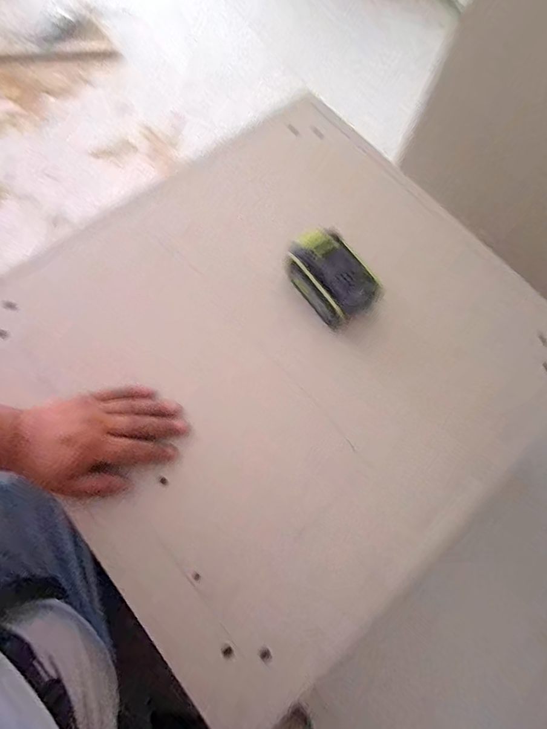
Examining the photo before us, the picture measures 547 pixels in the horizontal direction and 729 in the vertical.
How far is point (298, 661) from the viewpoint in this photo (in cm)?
40.5

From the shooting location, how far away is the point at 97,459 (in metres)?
0.424

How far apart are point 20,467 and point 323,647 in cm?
36.2

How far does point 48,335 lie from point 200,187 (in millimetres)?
330

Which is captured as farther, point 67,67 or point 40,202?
point 67,67

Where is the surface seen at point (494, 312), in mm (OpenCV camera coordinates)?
(337, -79, 607)

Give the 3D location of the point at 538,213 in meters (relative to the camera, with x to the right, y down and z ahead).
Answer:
(0.438, -0.249, 0.657)

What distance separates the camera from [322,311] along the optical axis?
0.513 meters

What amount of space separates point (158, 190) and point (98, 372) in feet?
1.032

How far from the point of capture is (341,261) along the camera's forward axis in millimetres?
483

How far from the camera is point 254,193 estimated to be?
0.671 m

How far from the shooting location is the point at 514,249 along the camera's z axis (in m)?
0.689

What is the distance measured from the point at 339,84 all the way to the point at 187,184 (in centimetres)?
171.1

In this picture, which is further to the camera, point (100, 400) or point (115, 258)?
point (115, 258)

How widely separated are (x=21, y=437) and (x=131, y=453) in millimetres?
108

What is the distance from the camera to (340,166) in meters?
0.662

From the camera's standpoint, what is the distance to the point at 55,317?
60.1 cm

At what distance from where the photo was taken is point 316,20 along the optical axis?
180.4 centimetres

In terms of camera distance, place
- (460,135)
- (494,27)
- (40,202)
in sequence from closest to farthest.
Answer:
(494,27) < (460,135) < (40,202)

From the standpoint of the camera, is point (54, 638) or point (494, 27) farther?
point (494, 27)

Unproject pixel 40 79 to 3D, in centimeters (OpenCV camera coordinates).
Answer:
(-64.1, -78.5, 109.3)

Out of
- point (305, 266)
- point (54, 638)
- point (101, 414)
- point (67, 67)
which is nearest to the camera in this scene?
point (54, 638)

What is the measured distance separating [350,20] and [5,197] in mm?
1627
